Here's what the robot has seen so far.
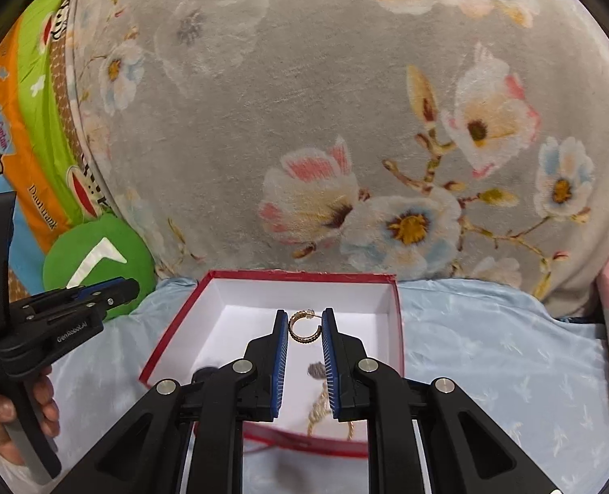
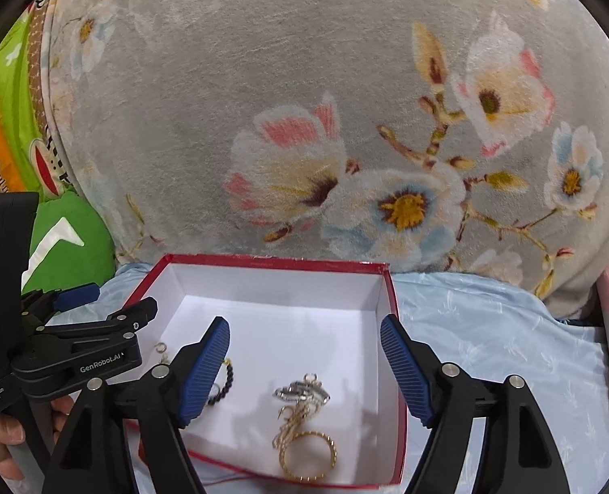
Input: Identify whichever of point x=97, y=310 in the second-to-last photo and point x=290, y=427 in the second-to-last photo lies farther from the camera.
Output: Point x=290, y=427 in the second-to-last photo.
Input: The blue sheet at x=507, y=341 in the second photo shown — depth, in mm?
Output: Maybe 265 millimeters.
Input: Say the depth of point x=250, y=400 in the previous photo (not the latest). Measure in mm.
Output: I'd estimate 63 millimeters.
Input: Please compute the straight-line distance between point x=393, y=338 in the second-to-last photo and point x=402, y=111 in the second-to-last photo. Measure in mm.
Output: I get 311 millimeters.
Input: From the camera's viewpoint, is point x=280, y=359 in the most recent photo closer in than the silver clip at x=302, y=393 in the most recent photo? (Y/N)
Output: N
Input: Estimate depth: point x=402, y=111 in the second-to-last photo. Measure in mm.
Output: About 283 millimeters from the camera.
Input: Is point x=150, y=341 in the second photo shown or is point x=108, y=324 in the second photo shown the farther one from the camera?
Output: Point x=150, y=341 in the second photo shown is farther.
